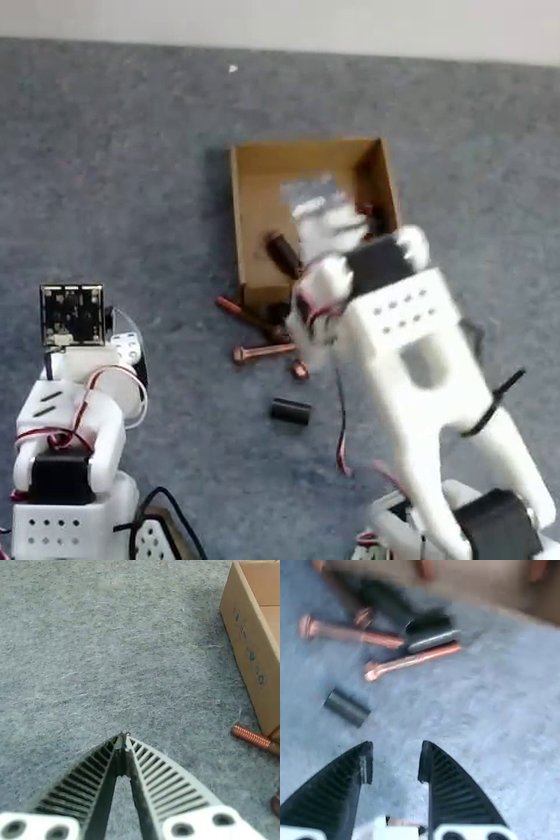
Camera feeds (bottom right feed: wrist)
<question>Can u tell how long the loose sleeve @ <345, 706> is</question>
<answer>3.4cm</answer>
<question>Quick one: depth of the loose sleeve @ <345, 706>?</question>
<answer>20.2cm</answer>
